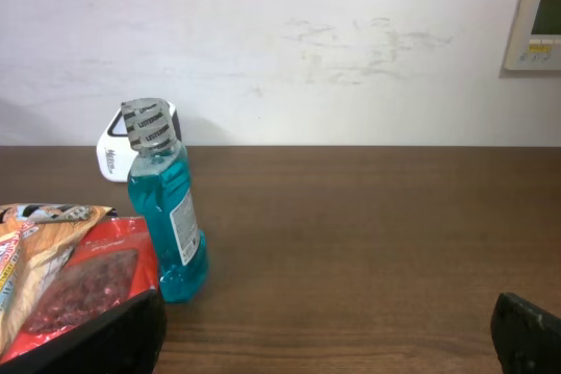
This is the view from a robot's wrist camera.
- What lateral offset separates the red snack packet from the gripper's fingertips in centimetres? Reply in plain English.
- For the red snack packet: 18.9 centimeters left.
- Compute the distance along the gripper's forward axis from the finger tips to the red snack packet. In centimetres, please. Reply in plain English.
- The red snack packet is 15.8 centimeters ahead.
